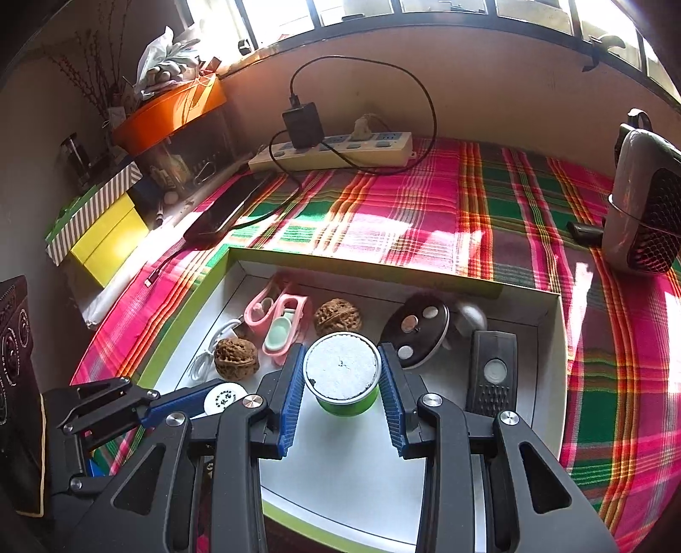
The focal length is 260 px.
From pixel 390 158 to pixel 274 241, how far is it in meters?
0.177

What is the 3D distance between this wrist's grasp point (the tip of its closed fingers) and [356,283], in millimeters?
58

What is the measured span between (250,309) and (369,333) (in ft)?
0.272

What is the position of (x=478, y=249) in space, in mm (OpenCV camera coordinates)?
(112, -29, 187)

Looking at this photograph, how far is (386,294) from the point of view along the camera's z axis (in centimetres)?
16.6

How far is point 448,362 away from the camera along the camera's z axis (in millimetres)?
137

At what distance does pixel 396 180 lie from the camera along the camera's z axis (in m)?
0.279

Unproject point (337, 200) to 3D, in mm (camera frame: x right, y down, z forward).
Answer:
(-1, -93, 273)

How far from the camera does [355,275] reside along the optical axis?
0.547ft

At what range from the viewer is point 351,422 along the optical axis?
0.130 metres

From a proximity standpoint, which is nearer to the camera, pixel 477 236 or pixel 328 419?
pixel 328 419

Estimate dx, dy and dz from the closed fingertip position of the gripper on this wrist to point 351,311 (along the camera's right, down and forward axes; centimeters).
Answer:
(0.6, -2.2, 2.3)

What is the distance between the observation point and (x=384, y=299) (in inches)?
6.68

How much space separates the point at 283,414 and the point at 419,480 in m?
0.087

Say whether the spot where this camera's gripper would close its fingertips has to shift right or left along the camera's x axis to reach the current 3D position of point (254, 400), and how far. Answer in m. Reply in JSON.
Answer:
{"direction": "left", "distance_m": 0.028}

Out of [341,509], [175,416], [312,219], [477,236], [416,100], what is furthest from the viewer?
[416,100]

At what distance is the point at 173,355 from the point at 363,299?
14.7cm

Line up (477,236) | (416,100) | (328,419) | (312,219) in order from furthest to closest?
1. (416,100)
2. (312,219)
3. (477,236)
4. (328,419)

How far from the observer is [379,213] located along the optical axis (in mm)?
240

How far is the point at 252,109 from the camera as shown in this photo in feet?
1.419

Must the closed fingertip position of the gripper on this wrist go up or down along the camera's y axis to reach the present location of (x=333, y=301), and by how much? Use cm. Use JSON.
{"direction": "up", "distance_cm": 2.7}

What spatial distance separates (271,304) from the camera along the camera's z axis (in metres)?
0.180

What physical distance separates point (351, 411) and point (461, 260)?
0.451ft

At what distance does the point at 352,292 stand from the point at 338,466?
0.367 ft

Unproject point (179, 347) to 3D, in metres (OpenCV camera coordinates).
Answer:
(-0.119, 0.046, 0.167)

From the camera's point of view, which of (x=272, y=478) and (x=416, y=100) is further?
(x=416, y=100)
